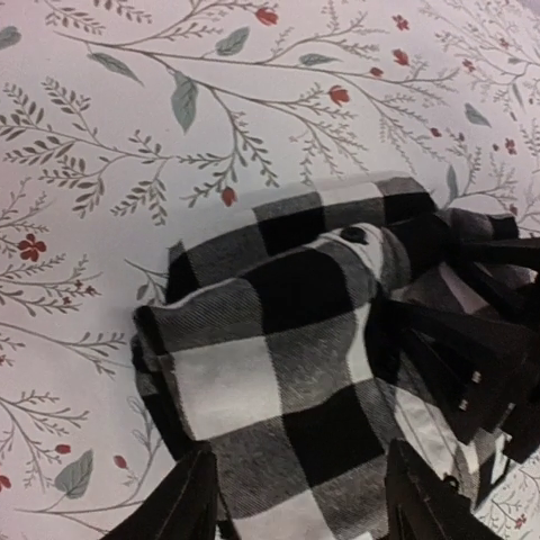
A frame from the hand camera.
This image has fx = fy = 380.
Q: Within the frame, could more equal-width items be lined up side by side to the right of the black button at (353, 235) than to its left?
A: no
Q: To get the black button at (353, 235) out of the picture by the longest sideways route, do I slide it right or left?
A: left
